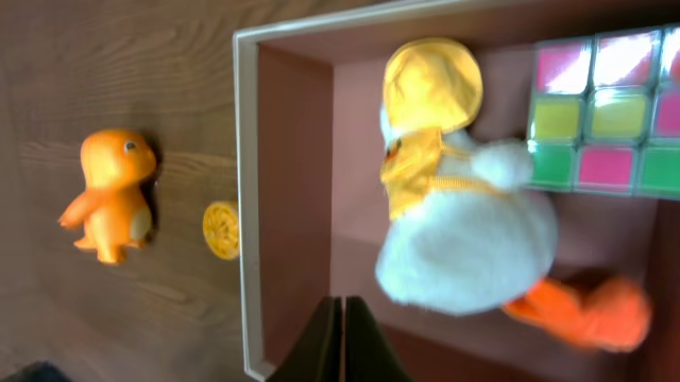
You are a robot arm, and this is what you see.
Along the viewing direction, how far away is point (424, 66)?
It's roughly 16.6 centimetres from the lens.
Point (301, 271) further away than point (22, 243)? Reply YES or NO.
NO.
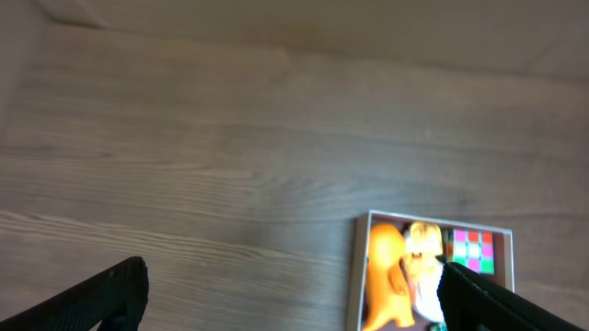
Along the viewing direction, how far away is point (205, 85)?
It's roughly 56.2 centimetres from the lens.
